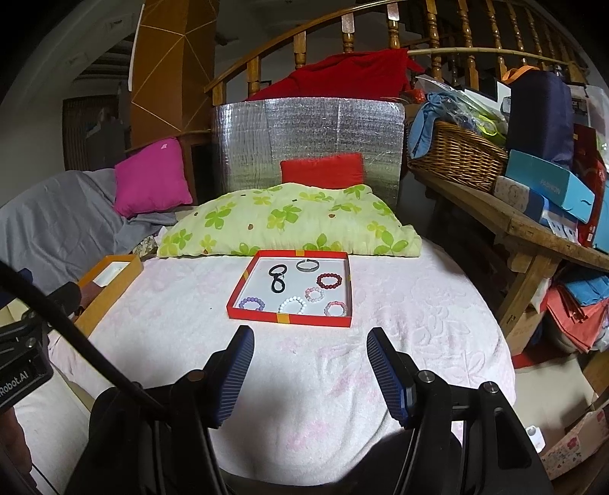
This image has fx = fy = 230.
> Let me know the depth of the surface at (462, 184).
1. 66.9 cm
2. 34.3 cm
1
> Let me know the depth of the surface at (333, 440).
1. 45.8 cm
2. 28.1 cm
2
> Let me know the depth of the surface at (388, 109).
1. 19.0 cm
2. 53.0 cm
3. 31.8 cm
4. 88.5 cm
4
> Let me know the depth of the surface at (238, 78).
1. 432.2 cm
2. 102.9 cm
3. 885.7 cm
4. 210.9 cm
2
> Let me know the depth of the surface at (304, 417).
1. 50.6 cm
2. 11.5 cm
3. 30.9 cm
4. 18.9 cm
3
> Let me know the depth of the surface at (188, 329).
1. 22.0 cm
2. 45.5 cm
2
